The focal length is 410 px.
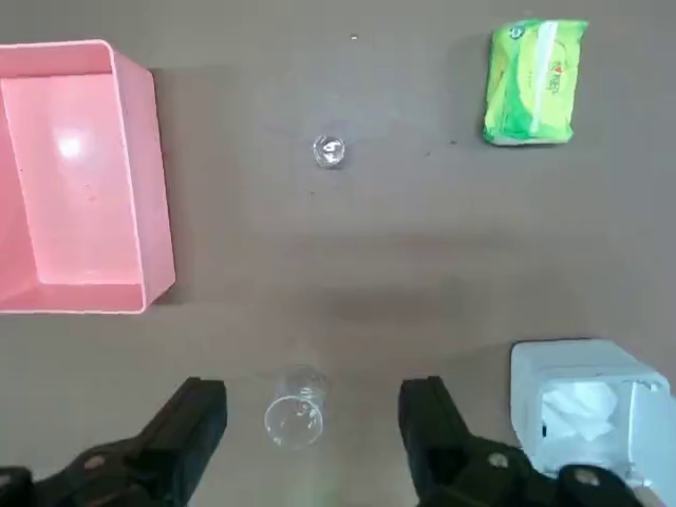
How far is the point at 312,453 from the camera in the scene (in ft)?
2.159

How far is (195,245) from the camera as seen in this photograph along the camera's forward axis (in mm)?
597

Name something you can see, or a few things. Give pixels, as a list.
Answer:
- larger beaker (295, 413)
- tiny glass (331, 150)

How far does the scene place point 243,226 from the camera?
0.585 metres

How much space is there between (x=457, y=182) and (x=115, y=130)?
18.85 inches

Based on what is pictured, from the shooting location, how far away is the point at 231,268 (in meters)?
0.600

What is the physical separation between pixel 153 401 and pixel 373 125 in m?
0.551

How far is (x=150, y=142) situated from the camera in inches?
21.01

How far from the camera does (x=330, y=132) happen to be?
0.548m

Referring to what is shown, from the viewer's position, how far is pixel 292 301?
604 millimetres

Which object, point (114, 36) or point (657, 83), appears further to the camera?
point (114, 36)

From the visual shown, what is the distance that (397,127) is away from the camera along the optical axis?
54.0 cm

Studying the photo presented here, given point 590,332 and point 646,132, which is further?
point 590,332

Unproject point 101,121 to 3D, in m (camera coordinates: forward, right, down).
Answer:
(0.566, -0.334, -0.190)

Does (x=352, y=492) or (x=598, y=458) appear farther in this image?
(x=352, y=492)

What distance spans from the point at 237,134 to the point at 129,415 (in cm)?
49.0

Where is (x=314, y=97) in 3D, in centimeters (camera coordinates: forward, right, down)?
(54.0, -3.6, -21.2)

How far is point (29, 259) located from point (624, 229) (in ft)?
2.809
